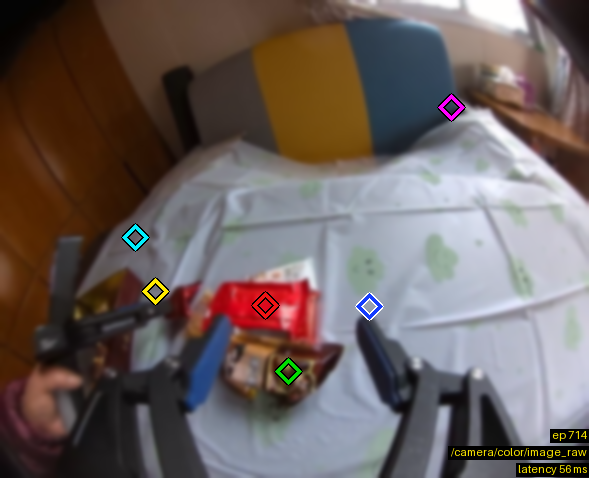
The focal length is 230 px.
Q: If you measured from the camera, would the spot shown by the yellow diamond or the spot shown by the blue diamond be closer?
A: The spot shown by the blue diamond, by the look of it.
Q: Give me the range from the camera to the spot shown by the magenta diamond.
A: Maybe 53.3 cm.
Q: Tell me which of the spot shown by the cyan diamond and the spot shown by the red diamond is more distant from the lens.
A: The spot shown by the cyan diamond is farther.
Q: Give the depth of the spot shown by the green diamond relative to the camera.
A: Estimated at 17.3 cm.
